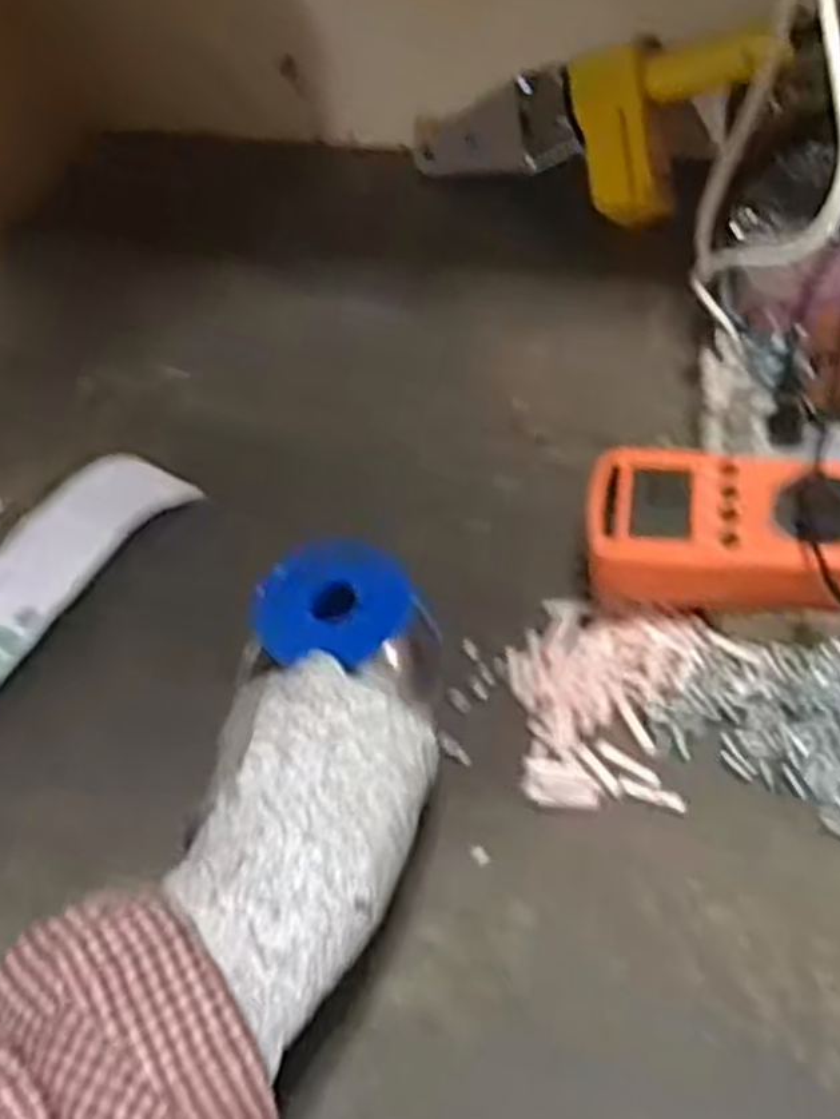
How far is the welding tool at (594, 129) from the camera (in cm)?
73.3
